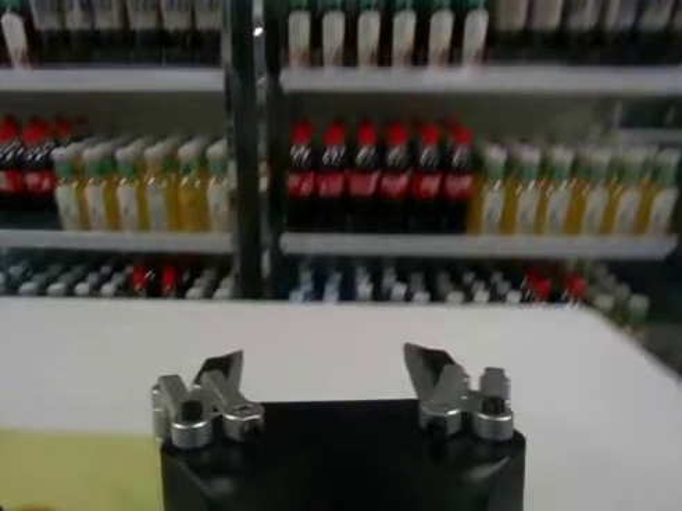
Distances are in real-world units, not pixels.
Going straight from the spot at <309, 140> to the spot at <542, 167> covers 52.5 cm.
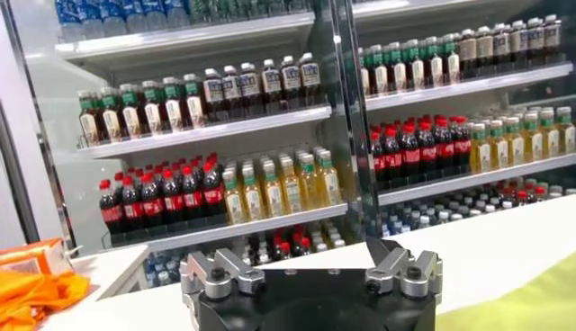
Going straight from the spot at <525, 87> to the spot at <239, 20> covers 134.8 cm.
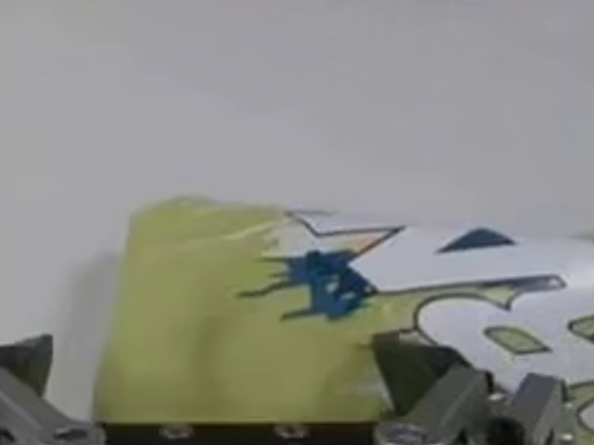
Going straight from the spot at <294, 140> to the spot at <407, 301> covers 13.0 cm.
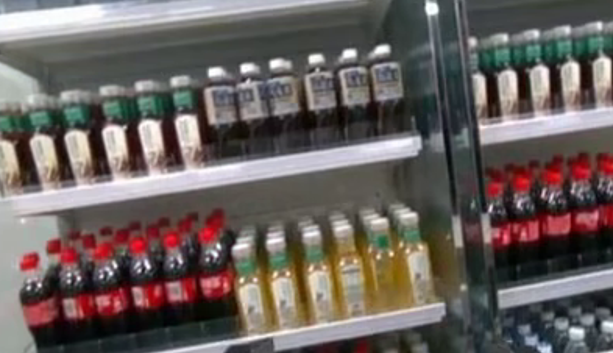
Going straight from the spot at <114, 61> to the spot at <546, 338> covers 126.6 cm.
